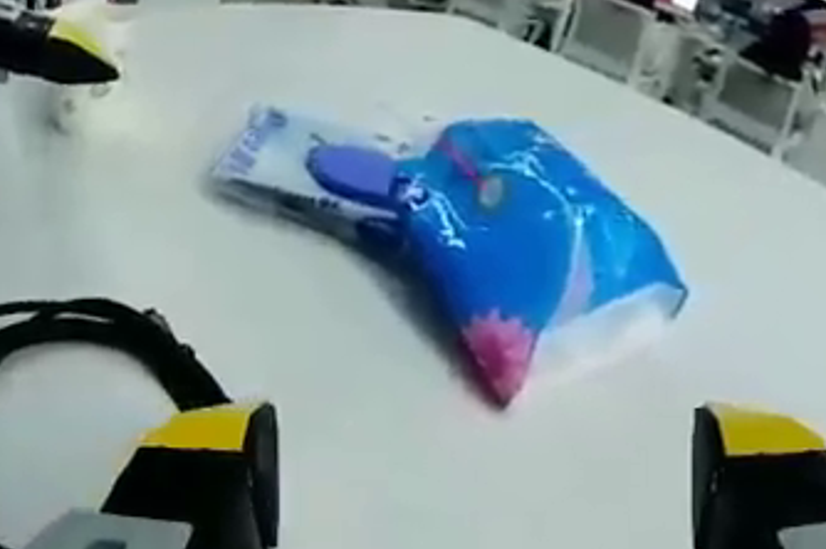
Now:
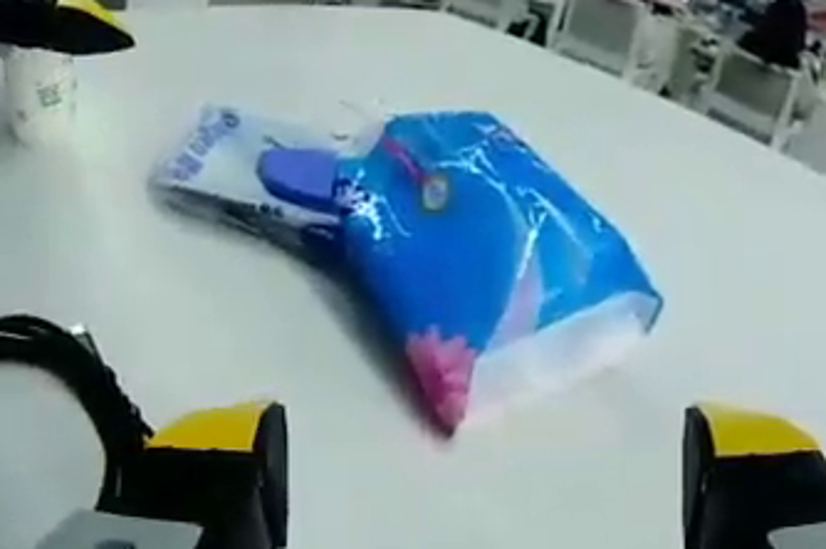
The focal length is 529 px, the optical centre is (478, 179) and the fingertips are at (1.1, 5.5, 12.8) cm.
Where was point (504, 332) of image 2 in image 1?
[562, 313]
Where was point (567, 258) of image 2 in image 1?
[611, 252]
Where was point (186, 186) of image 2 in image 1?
[246, 180]
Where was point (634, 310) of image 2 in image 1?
[659, 300]
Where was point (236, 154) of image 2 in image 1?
[287, 151]
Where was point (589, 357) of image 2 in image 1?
[626, 341]
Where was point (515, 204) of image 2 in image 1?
[568, 203]
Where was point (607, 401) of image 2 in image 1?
[640, 381]
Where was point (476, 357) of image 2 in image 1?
[535, 336]
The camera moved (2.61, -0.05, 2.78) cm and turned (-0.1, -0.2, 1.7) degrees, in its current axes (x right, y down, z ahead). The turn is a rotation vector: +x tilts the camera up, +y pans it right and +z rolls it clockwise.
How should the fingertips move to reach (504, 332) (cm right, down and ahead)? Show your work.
Match in image 1: (562, 313)
Lens distortion: small
Without the rotation = (562, 313) rotated by (0.1, 0.2, -1.7) degrees = (568, 310)
Parallax in x = 568 - 504 = 64 px
Pixels from centre = 568 - 478 = 90 px
Depth = (focal length * move right - pixels from centre * move ahead) / parallax = (529 * 2.61 - 90 * 2.78) / 64 = (1380.69 - 250.2) / 64 = 1130.49 / 64 = 17.7 cm
Right of the camera: about 0.9 cm
Down from the camera: about 5.3 cm
Offset = (right, down, depth) - fingertips = (0.9, 5.3, 17.7) - (1.1, 5.5, 12.8) = (-0.2, -0.2, 4.9) cm
If I closed now, would that point be between the fingertips? no
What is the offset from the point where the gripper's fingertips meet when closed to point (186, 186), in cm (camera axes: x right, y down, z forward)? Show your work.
Match in image 1: (246, 180)
Lens distortion: too large to triangulate
Depth: about 26.6 cm
Right of the camera: about -16.6 cm
Down from the camera: about 0.4 cm
Offset = (right, down, depth) - fingertips = (-16.6, 0.4, 26.6) - (1.1, 5.5, 12.8) = (-17.7, -5.1, 13.8) cm
If I closed now, would that point be between the fingertips? no
